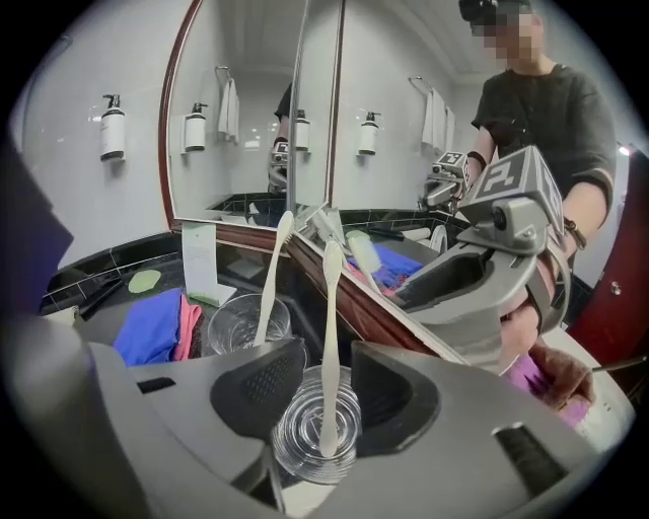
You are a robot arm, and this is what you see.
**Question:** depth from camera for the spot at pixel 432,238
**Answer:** 82.4 centimeters

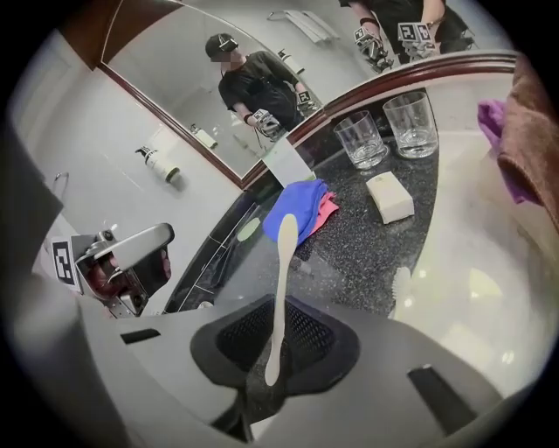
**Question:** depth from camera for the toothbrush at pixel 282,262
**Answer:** 11.7 centimeters

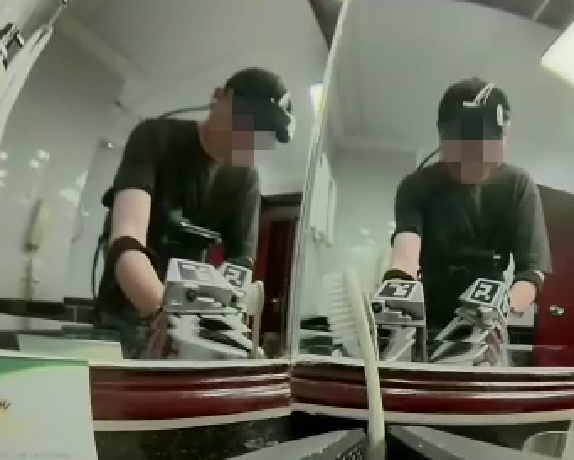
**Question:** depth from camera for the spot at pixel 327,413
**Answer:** 14.6 centimeters

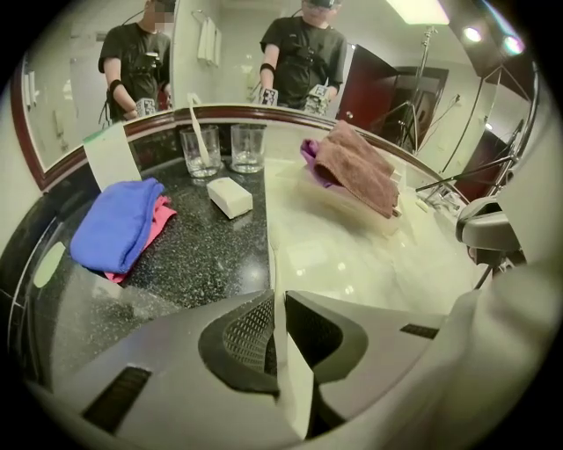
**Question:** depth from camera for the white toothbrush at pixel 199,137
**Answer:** 19.6 centimeters

